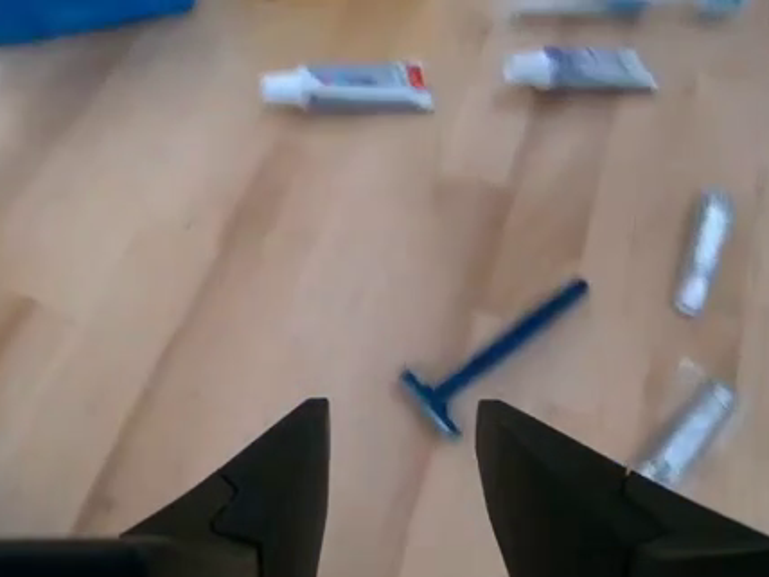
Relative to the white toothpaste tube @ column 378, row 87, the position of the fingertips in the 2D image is lower.
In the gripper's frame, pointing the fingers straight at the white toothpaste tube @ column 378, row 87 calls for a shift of 3 mm to the right and 72 mm up.
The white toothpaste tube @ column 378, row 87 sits 279 mm from the gripper's fingertips.
